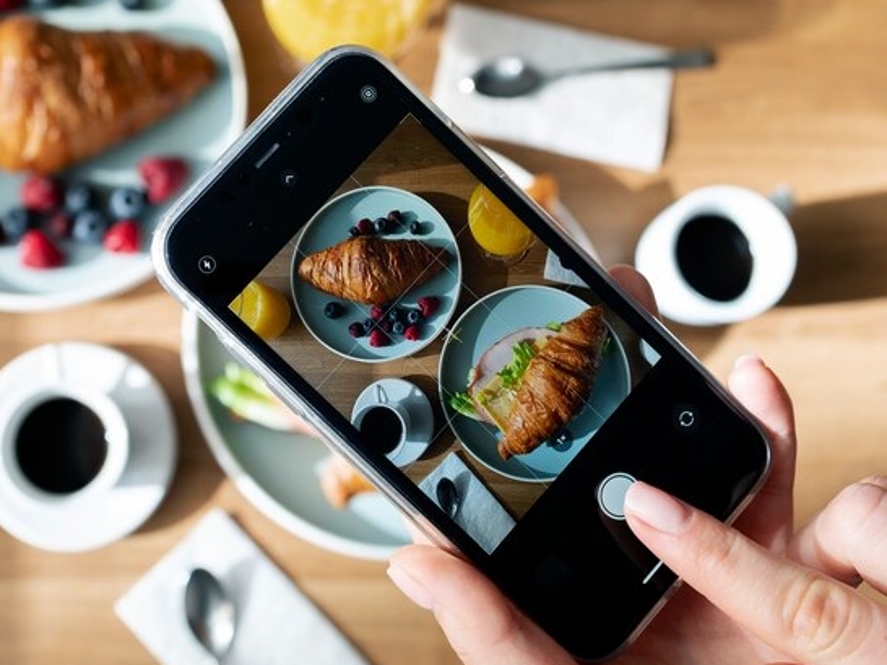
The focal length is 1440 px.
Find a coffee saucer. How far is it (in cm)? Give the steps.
Pixel: (124, 431)
Opposite edges: (7, 530), (142, 365)
Size in the image = sqrt((142 - 7)^2 + (530 - 365)^2) = 213 px
True size: about 10.1 cm
Distance = focal length * true size / size in the image = 1440 * 10.1 / 213 = 68.3 cm
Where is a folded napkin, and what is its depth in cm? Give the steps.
Pixel: (561, 103)
Opposite edges: (441, 51), (668, 126)
Size in the image = sqrt((668 - 441)^2 + (126 - 51)^2) = 239 px
True size: about 12.0 cm
Distance = focal length * true size / size in the image = 1440 * 12.0 / 239 = 72.3 cm
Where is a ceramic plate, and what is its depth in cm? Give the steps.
Pixel: (283, 464)
Opposite edges: (182, 366), (384, 558)
Size in the image = sqrt((384 - 182)^2 + (558 - 366)^2) = 279 px
True size: about 13.3 cm
Distance = focal length * true size / size in the image = 1440 * 13.3 / 279 = 68.6 cm
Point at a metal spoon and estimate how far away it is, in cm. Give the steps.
Pixel: (535, 78)
Opposite edges: (457, 85), (713, 56)
Size in the image = sqrt((713 - 457)^2 + (85 - 56)^2) = 258 px
True size: about 12.9 cm
Distance = focal length * true size / size in the image = 1440 * 12.9 / 258 = 72.0 cm
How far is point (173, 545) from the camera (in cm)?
69.7
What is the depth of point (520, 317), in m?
0.592
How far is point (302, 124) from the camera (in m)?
0.579
